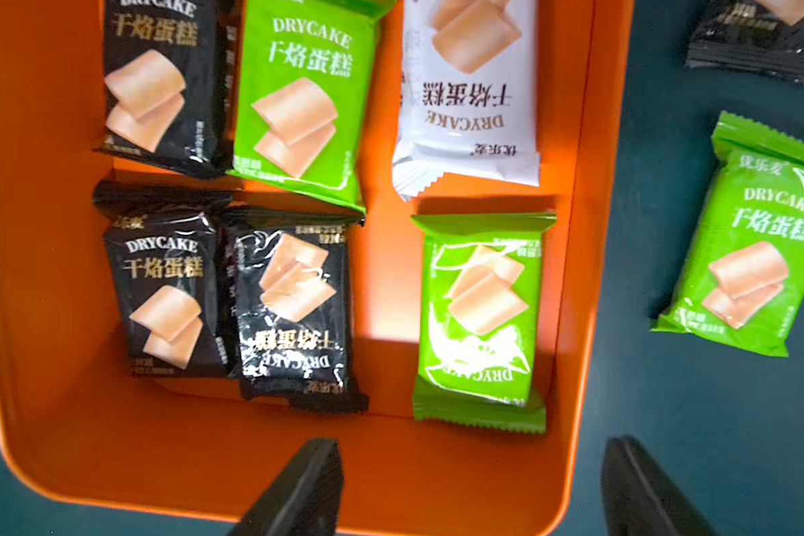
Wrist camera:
Would the green cookie packet located at [480, 285] remain out ahead of the end effector after it moves 5 cm forward?
Answer:
yep
How far off are the gripper fingertips from the orange storage box located at [111, 438]? Answer in a sentence.
Answer:
The gap is 16.1 cm.
Tell me the sideways offset of the green cookie packet located at [480, 285] relative to the end effector. Tell me briefly.
Answer:
Best guess: 0.5 cm to the right.
